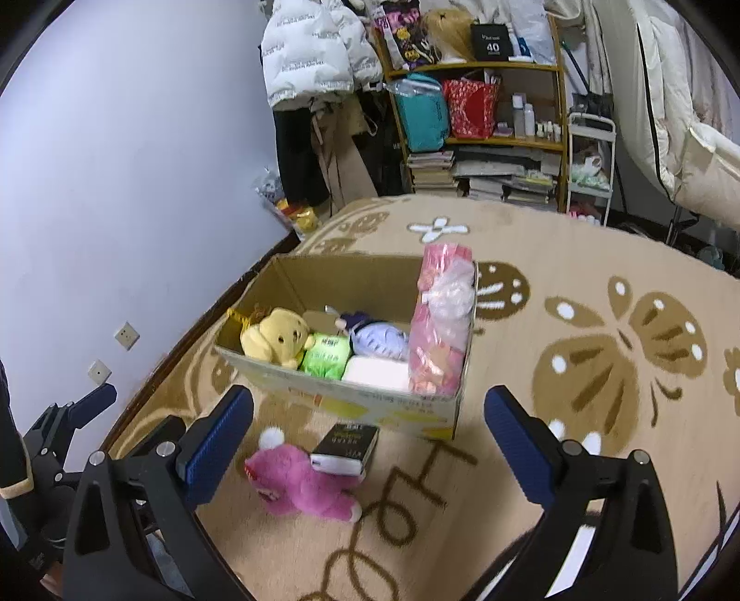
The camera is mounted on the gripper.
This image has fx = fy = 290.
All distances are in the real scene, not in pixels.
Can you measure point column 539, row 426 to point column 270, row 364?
21.0 cm
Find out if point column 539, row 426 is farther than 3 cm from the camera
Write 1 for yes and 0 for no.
1
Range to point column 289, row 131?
94.9 cm
